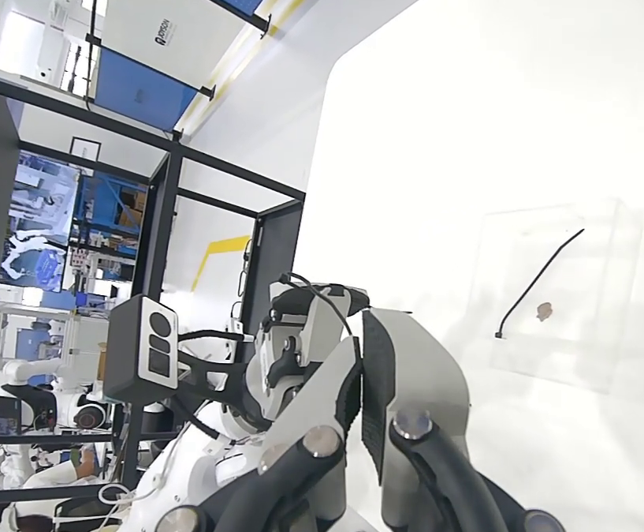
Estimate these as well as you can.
**Tell me: point (x=500, y=264) or point (x=258, y=260), which is nearer the camera?**
Point (x=500, y=264) is nearer.

**Would you say point (x=228, y=506) or point (x=489, y=240) is farther from the camera?**
Point (x=489, y=240) is the farther one.

**What is the depth value of point (x=553, y=442) in centimetres?**
Approximately 22.9 cm.

**How far does the camera sit from point (x=266, y=107) in centimetres?**
I'd say 287.5 cm.

**Camera-to-point (x=489, y=265) range in centimetres?**
It's about 31.5 cm away.

**Measure the straight-line distance from point (x=489, y=265) to point (x=489, y=240). Report lengths in centimetres.**
Approximately 2.4 cm.

